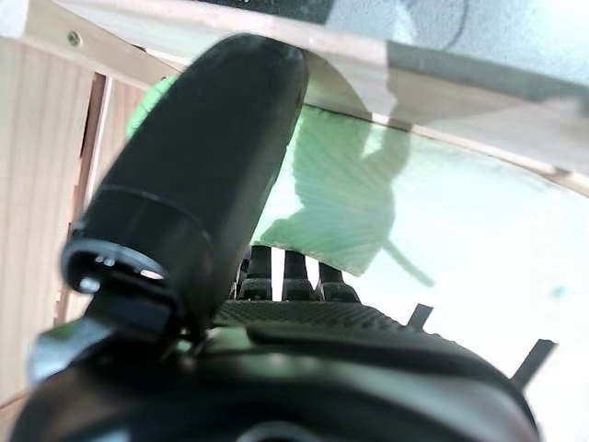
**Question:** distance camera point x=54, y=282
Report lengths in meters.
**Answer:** Approx. 0.224 m.

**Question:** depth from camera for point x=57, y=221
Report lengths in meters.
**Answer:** Approx. 0.205 m.

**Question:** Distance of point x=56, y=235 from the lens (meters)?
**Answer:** Approx. 0.208 m.

